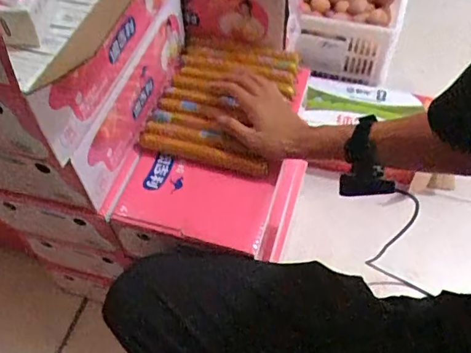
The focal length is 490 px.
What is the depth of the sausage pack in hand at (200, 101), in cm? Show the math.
Endpoints: (139, 136), (268, 170)
True size ≈ 20.5 cm
Size in pixels = sqrt((268 - 139)^2 + (170 - 136)^2) = 133 px
Distance = focal length * true size / size in pixels = 490 * 20.5 / 133 = 75.5 cm
